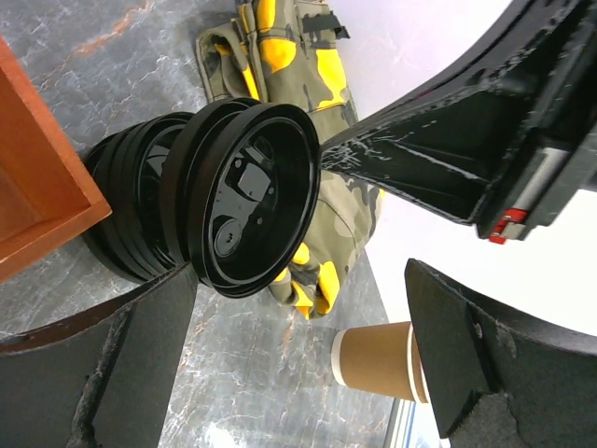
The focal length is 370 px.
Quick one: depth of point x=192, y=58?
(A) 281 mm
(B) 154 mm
A
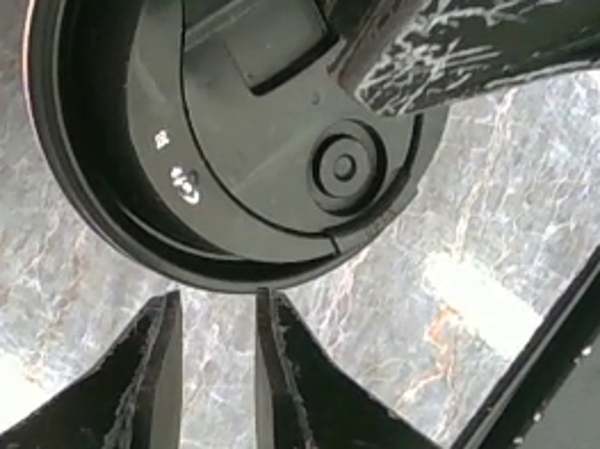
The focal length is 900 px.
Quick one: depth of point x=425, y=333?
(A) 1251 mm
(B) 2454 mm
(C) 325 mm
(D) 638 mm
C
